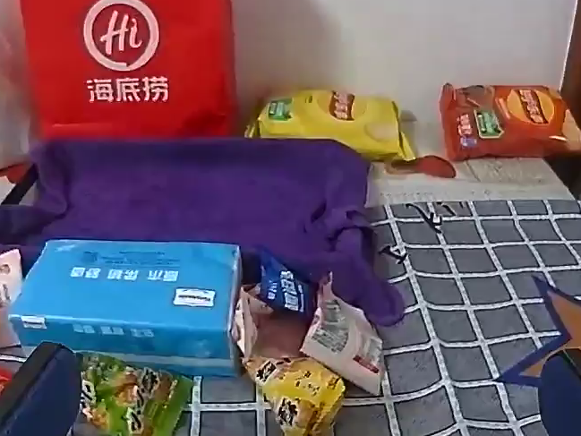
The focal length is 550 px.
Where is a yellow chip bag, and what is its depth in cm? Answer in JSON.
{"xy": [365, 123], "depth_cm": 60.3}
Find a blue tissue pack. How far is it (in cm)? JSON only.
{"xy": [156, 304], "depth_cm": 35.1}
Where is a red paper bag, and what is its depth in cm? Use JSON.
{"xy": [126, 10], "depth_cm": 52.8}
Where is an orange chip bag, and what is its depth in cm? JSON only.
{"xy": [484, 119], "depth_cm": 62.4}
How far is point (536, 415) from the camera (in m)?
0.32
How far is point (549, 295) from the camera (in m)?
0.40
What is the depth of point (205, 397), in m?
0.35
